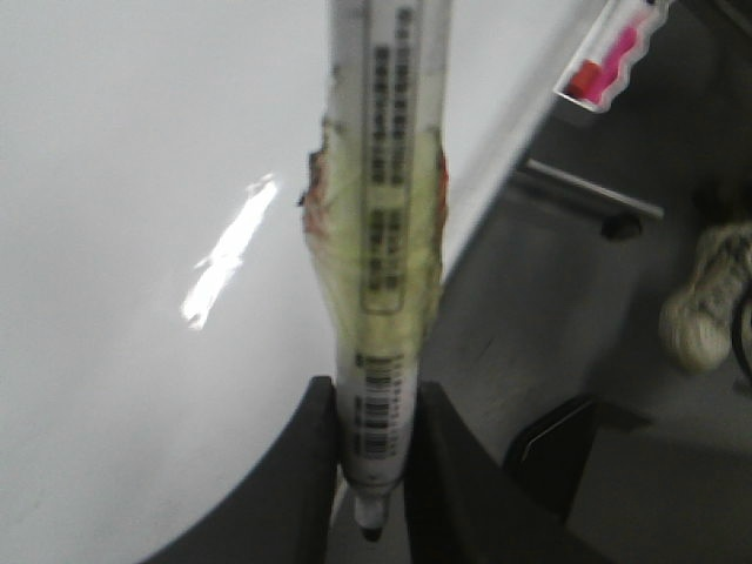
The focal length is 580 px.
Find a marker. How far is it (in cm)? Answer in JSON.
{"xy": [383, 235], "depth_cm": 7.4}
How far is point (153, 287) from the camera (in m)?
0.215
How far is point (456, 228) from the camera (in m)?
0.237
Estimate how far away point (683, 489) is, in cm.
66.6
